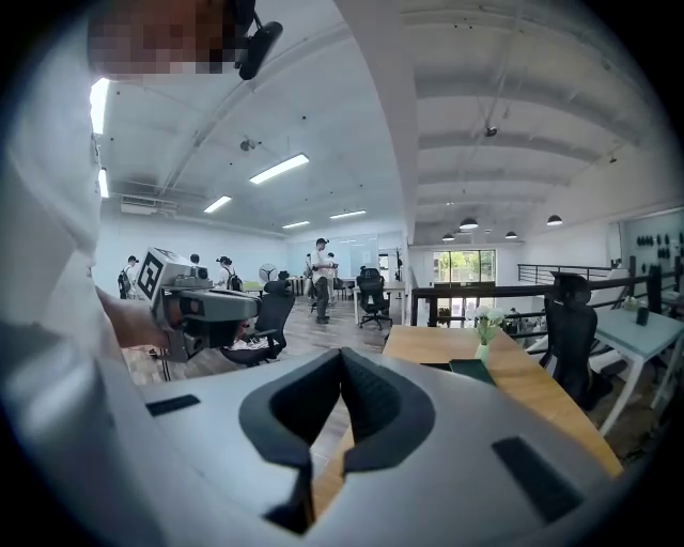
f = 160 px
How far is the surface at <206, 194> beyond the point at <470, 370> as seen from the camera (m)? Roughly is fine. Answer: Behind the point at <470, 370>, at a greater camera distance, sits the surface at <206, 194>, by 3.3 m.
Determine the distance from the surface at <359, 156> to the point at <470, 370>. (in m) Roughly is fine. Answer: The real-world distance between the surface at <359, 156> and the point at <470, 370> is approximately 4.0 m.
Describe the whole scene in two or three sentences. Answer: A wide fisheye view shows a bright, white-walled office with ceiling lights, desks and black office chairs, with several people standing in the background. In the foreground is a grey gripper with dark jaws, and another handheld device with a black-and-white marker is at the left. On the right, a wooden table with flowers on it stands near a dark railing.
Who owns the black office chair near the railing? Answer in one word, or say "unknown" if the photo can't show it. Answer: Unknown
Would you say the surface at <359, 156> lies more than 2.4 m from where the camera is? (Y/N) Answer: Y.
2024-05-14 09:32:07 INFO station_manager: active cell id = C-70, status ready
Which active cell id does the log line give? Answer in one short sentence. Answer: The active cell id is C-70.
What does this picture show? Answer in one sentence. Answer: It shows a fisheye view over a gripper's dark jaws into a bright, open office with desks, chairs and a few people.
